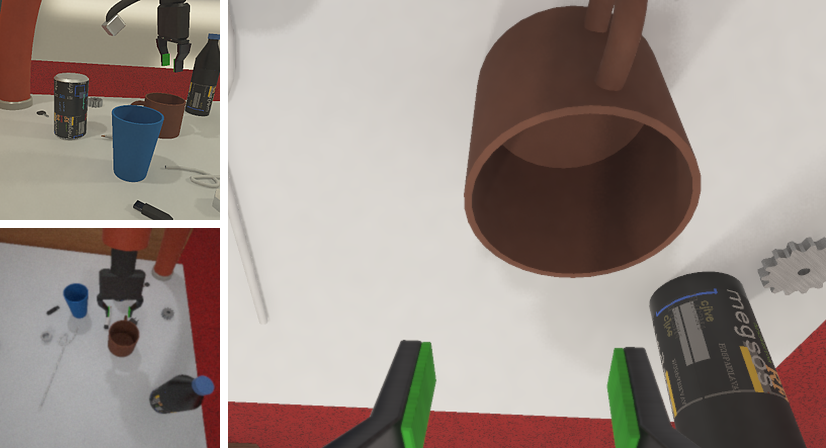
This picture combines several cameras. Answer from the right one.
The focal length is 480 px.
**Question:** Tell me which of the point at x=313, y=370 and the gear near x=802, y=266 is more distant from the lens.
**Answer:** The point at x=313, y=370 is further.

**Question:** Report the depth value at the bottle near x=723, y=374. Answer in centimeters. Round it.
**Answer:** Maybe 29 cm.

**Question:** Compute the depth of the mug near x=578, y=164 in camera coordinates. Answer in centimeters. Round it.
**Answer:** I'd estimate 26 cm.

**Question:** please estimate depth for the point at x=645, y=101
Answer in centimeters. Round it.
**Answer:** 16 cm, roughly.

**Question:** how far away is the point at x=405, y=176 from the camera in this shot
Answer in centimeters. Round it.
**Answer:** The camera is 27 cm from the point at x=405, y=176.

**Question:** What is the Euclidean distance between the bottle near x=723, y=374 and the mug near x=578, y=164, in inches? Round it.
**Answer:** It comes to 6 in.

